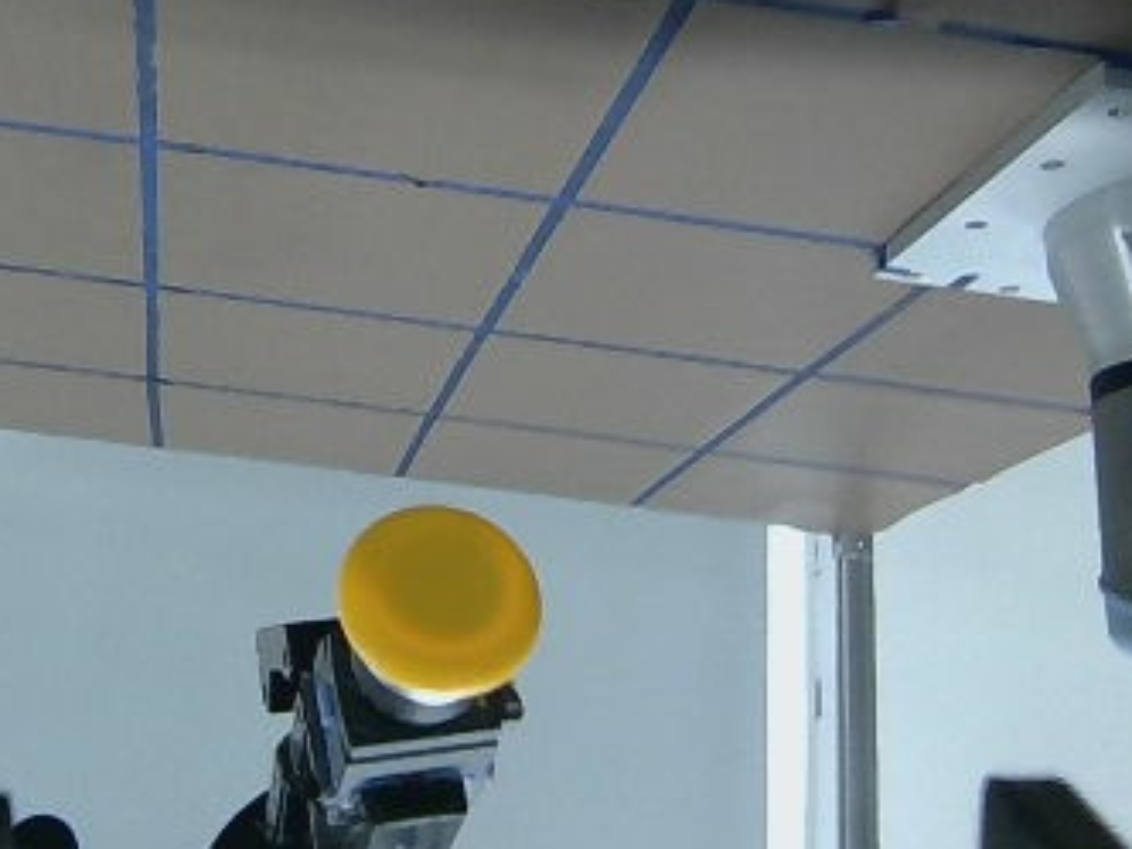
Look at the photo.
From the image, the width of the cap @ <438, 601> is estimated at 5 cm.
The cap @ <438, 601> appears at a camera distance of 37 cm.
